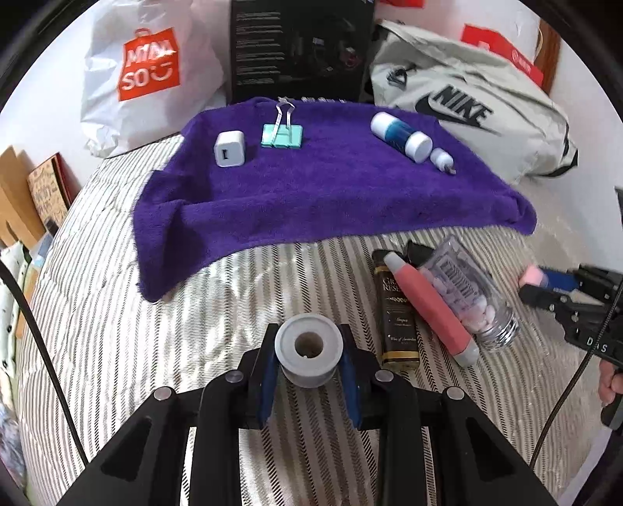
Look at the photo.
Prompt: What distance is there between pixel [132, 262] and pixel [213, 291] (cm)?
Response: Roughly 8.0 cm

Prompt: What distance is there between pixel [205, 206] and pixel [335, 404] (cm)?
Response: Roughly 13.3 cm

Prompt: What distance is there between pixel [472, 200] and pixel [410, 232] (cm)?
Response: Roughly 6.7 cm

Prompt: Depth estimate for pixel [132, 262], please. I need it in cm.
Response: Roughly 14.9 cm

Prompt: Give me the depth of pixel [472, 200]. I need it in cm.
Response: Roughly 16.2 cm

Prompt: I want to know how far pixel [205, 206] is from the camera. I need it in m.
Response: Roughly 0.130 m

